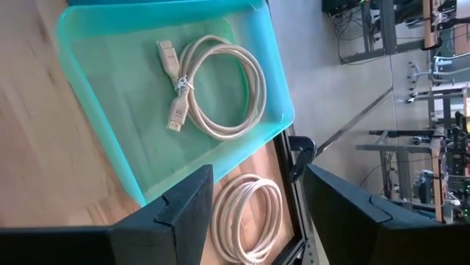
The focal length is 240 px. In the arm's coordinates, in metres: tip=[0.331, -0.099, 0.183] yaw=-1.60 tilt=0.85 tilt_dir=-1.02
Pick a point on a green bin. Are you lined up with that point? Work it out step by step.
Green bin: at (110, 140)
Spot straight below the gripper: (121, 157)
Error right in the picture ≈ -0.029 m
Error up in the picture ≈ 0.017 m
Picture right, in the arm's axes = (cos(yaw), sin(yaw)) = (cos(-1.60), sin(-1.60)) = (-0.029, -1.000)
Picture up, in the arm's axes = (-sin(yaw), cos(yaw)) = (1.000, -0.029)
Move = error right × picture right + error up × picture up = -0.029 × (-0.029, -1.000) + 0.017 × (1.000, -0.029) = (0.018, 0.029) m
Target = tip + move = (0.331, -0.099) + (0.018, 0.029) = (0.349, -0.070) m
Length of the move = √(0.018² + 0.029²) = 0.034 m
Lined up (within 0.02 m)? 0.034 ≥ 0.02, so no
